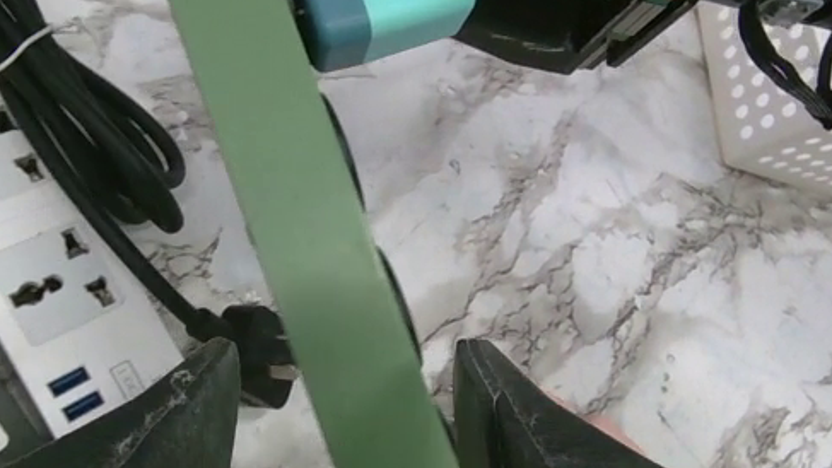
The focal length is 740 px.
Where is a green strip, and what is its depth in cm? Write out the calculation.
Position in the image: (397, 467)
Endpoints: (264, 266), (368, 228)
Span in pixels = √((368 - 264)² + (266 - 228)²) = 111 px
Real span ≈ 2.7 cm
Depth = focal length × real span / span in pixels = 740 × 2.7 / 111 = 18.0 cm
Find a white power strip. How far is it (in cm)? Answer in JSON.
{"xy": [64, 304], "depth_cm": 24.7}
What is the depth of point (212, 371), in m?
0.122
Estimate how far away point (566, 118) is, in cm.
43.1
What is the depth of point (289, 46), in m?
0.185
